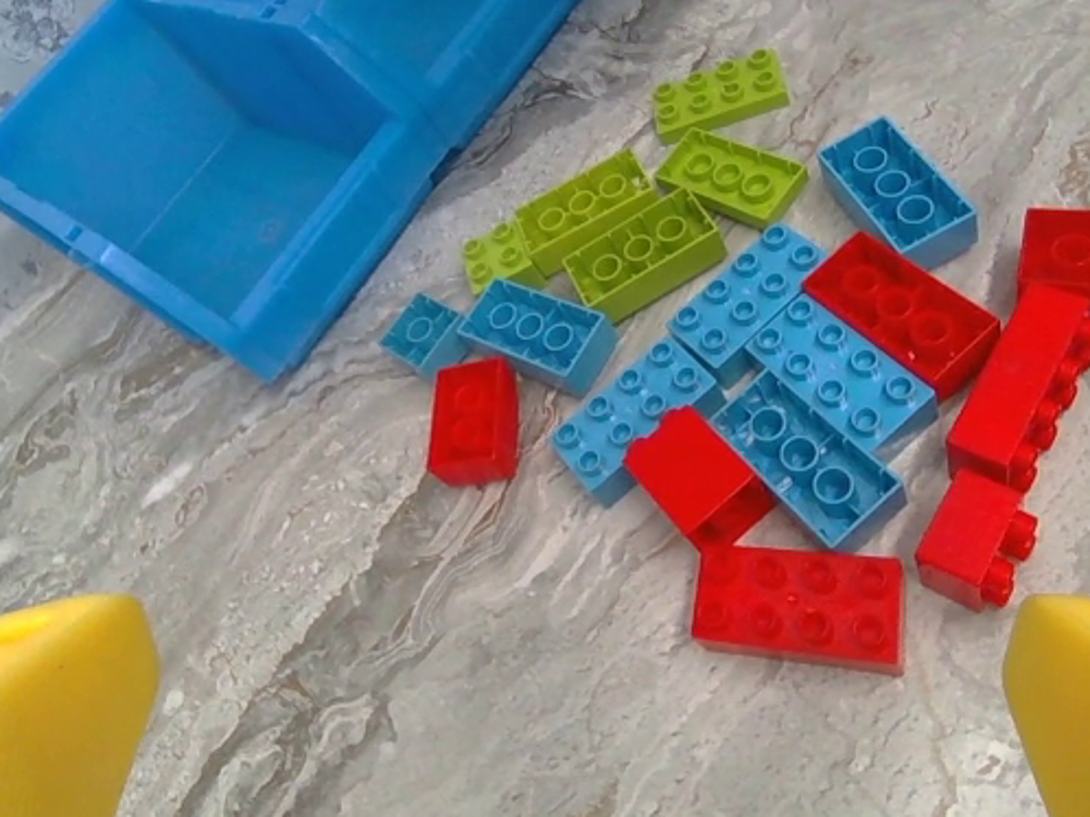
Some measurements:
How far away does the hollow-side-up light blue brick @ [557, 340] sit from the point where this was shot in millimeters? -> Maybe 367 mm.
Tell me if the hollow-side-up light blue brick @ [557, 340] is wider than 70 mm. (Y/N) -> N
